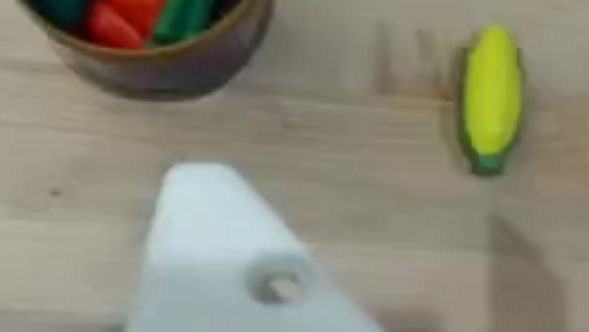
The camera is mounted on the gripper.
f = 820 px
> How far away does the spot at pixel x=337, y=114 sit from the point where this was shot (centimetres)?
I'd say 52.4 centimetres.
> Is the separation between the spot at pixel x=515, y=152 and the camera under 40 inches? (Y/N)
Y.
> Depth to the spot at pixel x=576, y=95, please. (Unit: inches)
Looks like 21.2 inches.
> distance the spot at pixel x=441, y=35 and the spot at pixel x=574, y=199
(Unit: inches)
~5.6 inches
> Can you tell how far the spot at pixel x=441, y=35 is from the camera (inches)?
Depth: 21.6 inches.
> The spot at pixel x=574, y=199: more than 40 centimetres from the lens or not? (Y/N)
Y.
